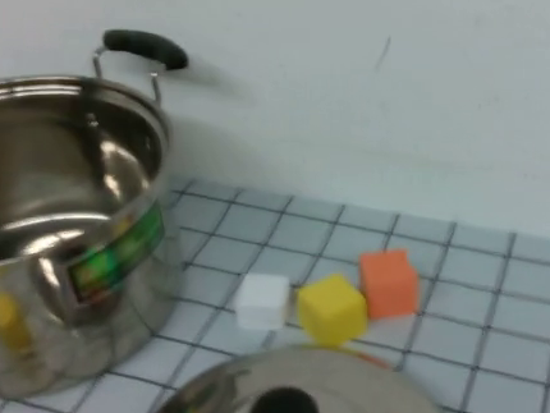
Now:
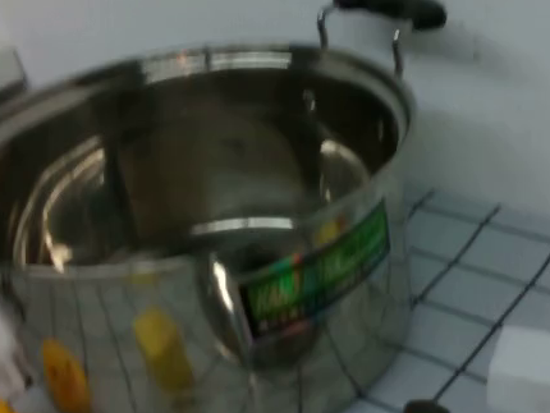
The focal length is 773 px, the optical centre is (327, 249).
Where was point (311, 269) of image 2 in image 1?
[112, 252]
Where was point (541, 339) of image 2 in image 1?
[269, 280]
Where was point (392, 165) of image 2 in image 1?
[161, 175]
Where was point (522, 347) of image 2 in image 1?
[257, 287]
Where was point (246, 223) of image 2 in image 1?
[46, 220]
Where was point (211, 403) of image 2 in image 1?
[49, 352]
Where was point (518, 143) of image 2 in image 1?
[247, 144]
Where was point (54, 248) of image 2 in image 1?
out of view
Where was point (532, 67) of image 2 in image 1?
[249, 92]
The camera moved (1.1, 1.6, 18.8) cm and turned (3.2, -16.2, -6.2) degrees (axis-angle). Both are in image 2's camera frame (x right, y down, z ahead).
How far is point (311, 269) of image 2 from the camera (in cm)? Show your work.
Match in image 1: (112, 252)
Lens distortion: small
With the camera's turn undone = (112, 252) rotated by (-3.2, 16.2, 6.2) degrees = (334, 284)
Shift in x = 334 - 311 = 23 px
Pixels from centre = 334 - 327 = 7 px
Depth = (focal length * move right - pixels from centre * move ahead) / shift = (773 * 1.1 - 7 * 18.8) / 23 = (850.3 - 131.6) / 23 = 718.7 / 23 = 31.2 cm
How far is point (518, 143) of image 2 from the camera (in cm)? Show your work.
Match in image 1: (247, 144)
Lens distortion: small
With the camera's turn undone = (247, 144) rotated by (-3.2, 16.2, 6.2) degrees = (476, 191)
Shift in y = 191 - 143 = 48 px
Pixels from centre = 191 - 249 = -58 px
Depth = (focal length * move down - pixels from centre * move ahead) / shift = (773 * 1.6 - (-58) * 18.8) / 48 = (1236.8 - (-1090.4)) / 48 = 2327.2 / 48 = 48.5 cm
